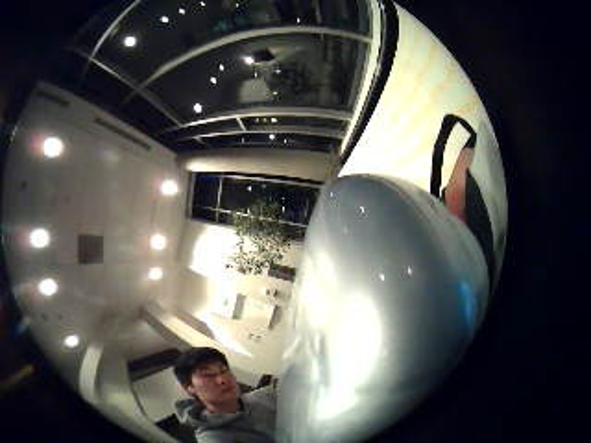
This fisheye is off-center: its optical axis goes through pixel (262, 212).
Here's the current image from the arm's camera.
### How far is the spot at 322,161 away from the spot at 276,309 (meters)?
My estimate is 3.68 meters.

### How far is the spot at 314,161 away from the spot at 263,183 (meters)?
My estimate is 1.61 meters.

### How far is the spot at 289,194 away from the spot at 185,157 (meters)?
My estimate is 2.73 meters.

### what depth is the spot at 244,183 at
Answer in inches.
Somewhere near 153 inches.

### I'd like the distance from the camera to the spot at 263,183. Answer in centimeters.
380 centimeters.

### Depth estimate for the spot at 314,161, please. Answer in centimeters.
252 centimeters or so.

